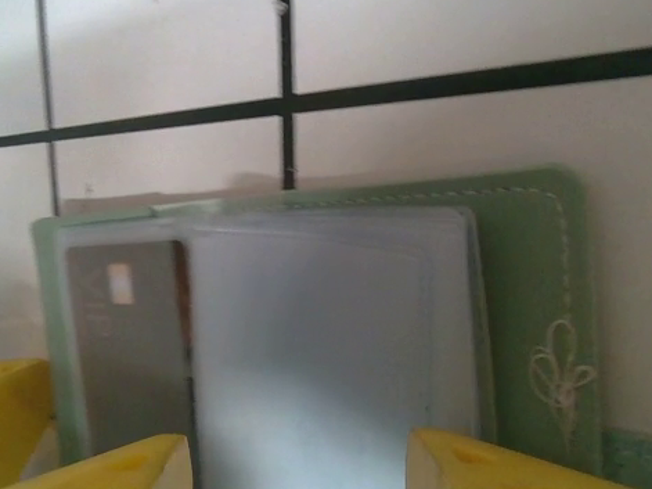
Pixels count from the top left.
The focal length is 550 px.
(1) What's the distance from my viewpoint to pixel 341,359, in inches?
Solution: approximately 4.0 inches
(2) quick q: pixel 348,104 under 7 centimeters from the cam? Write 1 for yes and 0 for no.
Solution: 0
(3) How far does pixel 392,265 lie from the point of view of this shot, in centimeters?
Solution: approximately 9.6 centimeters
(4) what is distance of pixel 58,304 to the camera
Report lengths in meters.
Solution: approximately 0.167 meters
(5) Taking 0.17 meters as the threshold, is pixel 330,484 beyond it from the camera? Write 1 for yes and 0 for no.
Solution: 0
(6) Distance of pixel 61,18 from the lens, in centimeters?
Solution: approximately 16.2 centimeters
